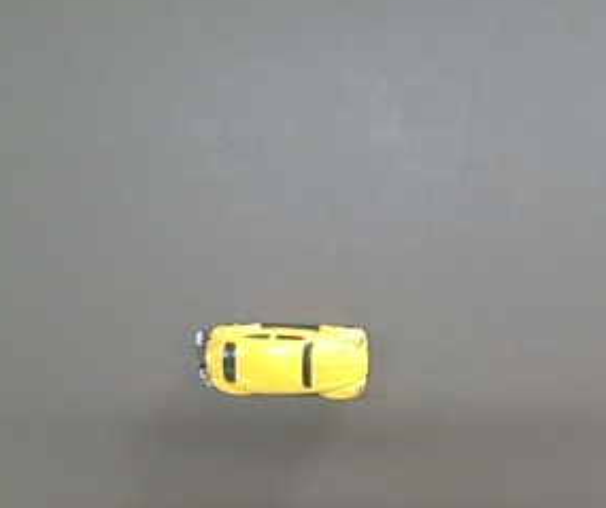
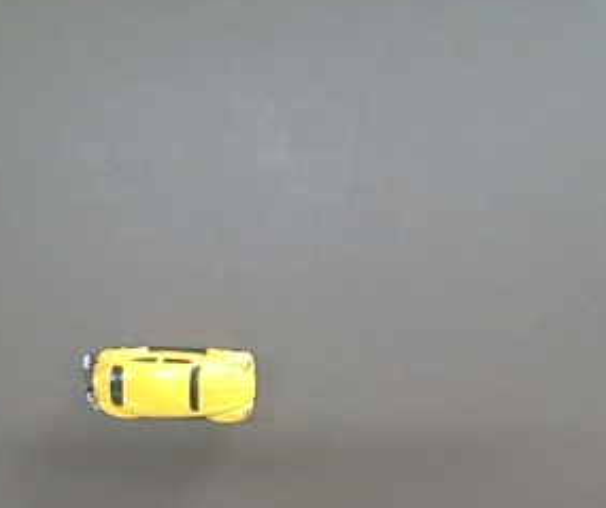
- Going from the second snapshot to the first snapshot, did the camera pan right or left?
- left
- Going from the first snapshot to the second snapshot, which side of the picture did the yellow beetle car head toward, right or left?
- left
